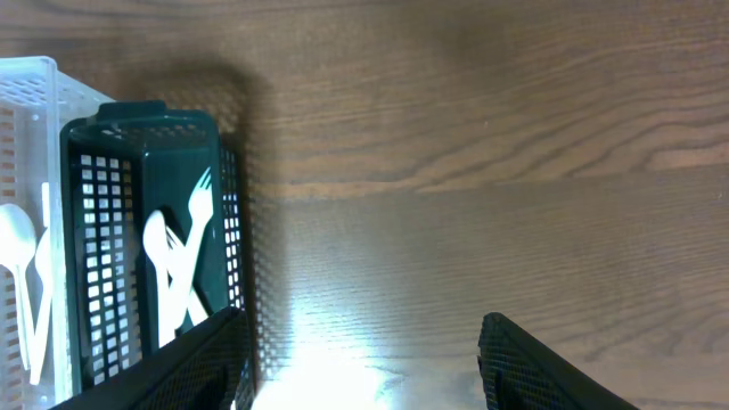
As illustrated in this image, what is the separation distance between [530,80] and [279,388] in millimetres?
393

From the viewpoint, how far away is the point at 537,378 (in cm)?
6.6

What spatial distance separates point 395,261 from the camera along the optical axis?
0.364 metres

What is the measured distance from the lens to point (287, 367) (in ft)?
1.208

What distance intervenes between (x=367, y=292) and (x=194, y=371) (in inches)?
11.99

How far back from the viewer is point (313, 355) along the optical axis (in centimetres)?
36.7

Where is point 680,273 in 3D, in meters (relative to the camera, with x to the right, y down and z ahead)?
(0.307, 0.068, 0.352)

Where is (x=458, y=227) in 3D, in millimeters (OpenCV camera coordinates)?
(95, 23, 362)

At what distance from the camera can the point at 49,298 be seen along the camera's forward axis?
37.5cm

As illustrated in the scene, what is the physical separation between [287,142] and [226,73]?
95 mm

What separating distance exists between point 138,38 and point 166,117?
0.161m

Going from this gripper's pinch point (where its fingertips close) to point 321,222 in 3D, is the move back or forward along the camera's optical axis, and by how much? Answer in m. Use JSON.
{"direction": "forward", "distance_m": 0.273}

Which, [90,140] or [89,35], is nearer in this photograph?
[90,140]

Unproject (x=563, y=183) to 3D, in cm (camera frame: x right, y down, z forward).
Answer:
(19.6, -1.9, 35.7)

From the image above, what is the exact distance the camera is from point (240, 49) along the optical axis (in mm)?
372

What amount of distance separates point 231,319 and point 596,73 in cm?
40.5

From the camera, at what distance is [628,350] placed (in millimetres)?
354

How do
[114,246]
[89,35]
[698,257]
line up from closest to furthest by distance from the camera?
[114,246], [698,257], [89,35]

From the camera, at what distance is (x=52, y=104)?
288 millimetres

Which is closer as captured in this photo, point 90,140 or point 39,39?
point 90,140

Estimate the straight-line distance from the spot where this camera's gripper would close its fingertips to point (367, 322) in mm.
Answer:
283

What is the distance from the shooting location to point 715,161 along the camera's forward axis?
351 mm

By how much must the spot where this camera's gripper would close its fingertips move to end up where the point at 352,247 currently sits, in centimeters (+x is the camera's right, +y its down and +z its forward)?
(-0.8, 0.9, 27.1)

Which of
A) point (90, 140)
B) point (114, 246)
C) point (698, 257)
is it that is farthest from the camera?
point (698, 257)

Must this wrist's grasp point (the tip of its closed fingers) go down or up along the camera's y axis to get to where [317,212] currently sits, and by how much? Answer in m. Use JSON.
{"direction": "up", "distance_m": 0.026}

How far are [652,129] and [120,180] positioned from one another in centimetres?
50.9
